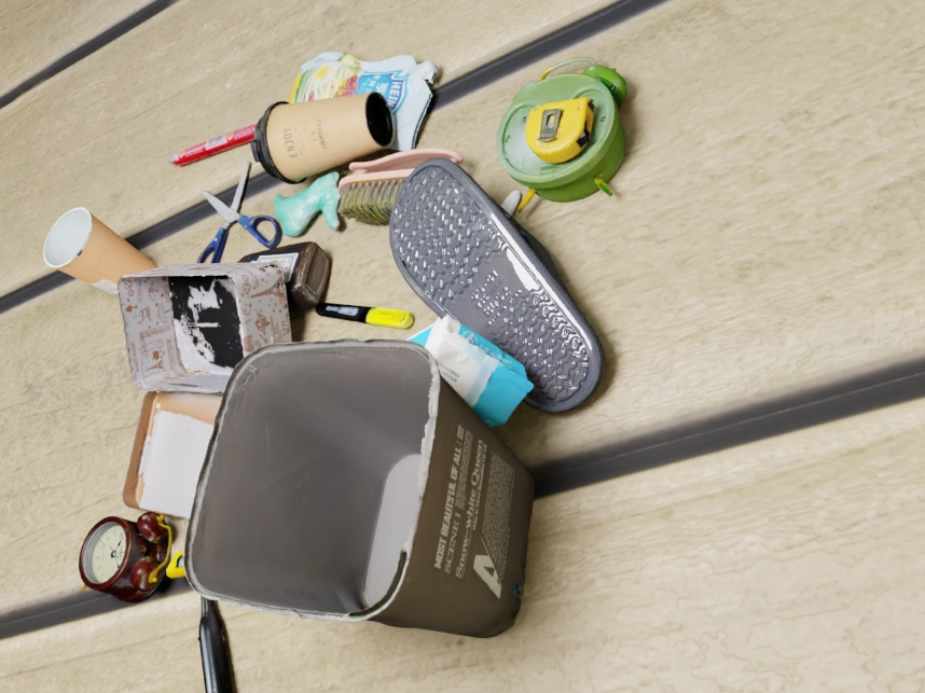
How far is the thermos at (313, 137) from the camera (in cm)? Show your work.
Edge pixels: (250, 146), (394, 131)
Actual size across the view: about 15.6 cm
Size in the image = sqrt((394 - 250)^2 + (146 - 131)^2) = 145 px
Focal length: about 990 px
Distance = focal length * actual size / size in the image = 990 * 15.6 / 145 = 106.5 cm
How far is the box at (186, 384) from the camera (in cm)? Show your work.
Edge pixels: (184, 264), (184, 519)
Actual size across the view: about 26.5 cm
Size in the image = 519 - 264 = 255 px
Distance = focal length * actual size / size in the image = 990 * 26.5 / 255 = 102.9 cm
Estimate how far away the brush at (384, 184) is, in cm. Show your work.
Edge pixels: (337, 189), (462, 159)
Actual size across the view: about 13.1 cm
Size in the image = sqrt((462 - 337)^2 + (189 - 159)^2) = 129 px
Distance = focal length * actual size / size in the image = 990 * 13.1 / 129 = 100.5 cm
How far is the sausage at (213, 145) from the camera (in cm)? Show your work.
Edge pixels: (170, 162), (254, 132)
Actual size across the view: about 11.3 cm
Size in the image = sqrt((254 - 170)^2 + (162 - 132)^2) = 89 px
Distance = focal length * actual size / size in the image = 990 * 11.3 / 89 = 125.7 cm
